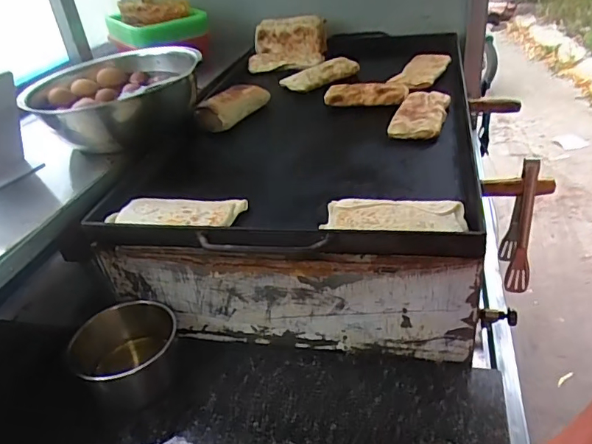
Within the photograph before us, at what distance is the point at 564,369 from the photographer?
1.54m

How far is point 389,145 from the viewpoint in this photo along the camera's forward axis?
2.566ft

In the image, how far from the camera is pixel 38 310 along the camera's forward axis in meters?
0.85

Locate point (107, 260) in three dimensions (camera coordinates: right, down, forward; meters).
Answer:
(-0.250, 0.051, 0.665)

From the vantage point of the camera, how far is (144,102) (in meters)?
0.71

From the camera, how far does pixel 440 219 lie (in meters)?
0.57

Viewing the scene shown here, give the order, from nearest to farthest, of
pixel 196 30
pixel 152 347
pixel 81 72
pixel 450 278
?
pixel 450 278
pixel 152 347
pixel 81 72
pixel 196 30

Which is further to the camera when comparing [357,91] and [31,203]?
[357,91]

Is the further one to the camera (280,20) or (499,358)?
(280,20)

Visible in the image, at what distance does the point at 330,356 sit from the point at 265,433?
0.14 meters

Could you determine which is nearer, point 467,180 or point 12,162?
point 467,180

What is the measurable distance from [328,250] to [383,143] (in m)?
0.28

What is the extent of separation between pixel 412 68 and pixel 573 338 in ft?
3.86

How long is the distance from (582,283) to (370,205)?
5.239 feet

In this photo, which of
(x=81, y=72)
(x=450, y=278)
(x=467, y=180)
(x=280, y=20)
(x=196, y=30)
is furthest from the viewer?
(x=280, y=20)

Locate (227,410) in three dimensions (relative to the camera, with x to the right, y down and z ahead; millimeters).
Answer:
(-84, 234, 614)

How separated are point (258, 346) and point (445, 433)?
0.27 metres

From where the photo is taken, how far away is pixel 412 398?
0.60m

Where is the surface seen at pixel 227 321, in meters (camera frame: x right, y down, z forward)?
(-0.095, 0.137, 0.685)

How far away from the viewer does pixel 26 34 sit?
3.629 feet

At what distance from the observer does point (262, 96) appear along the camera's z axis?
956mm

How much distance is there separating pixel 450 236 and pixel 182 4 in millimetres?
865

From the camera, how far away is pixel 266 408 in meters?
0.61
